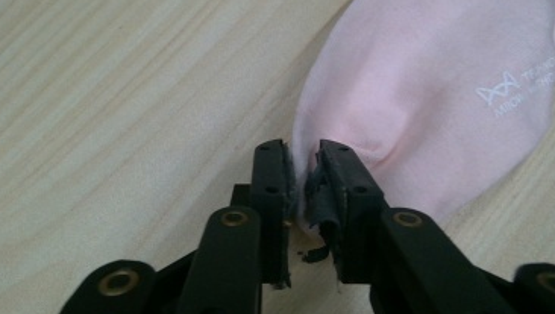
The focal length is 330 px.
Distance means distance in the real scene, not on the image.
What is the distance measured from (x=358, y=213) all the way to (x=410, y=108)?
0.046 m

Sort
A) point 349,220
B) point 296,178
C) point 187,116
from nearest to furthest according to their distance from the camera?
point 349,220 → point 296,178 → point 187,116

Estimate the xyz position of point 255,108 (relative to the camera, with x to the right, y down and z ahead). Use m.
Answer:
(-0.008, -0.018, 0.122)

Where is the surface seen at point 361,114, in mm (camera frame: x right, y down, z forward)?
(26, -13, 103)

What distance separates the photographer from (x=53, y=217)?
115 millimetres

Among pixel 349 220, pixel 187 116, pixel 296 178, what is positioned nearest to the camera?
pixel 349 220

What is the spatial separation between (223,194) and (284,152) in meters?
0.033

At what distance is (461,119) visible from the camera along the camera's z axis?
95mm

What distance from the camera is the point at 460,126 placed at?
0.095 meters

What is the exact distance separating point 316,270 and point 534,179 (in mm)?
82

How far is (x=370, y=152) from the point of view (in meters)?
0.101

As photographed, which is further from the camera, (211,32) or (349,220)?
(211,32)

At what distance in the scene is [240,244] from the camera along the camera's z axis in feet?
0.203

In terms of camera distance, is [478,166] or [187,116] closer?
[478,166]

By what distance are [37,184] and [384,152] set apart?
0.398 ft

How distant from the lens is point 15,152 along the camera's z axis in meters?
0.120

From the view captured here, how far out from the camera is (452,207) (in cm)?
9.5

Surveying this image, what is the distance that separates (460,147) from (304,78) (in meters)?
0.057

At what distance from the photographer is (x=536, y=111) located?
3.71 inches

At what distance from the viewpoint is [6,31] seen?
13.1 cm

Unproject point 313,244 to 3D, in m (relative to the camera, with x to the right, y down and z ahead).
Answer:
(0.011, 0.028, 0.105)

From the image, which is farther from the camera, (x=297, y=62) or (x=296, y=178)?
(x=297, y=62)
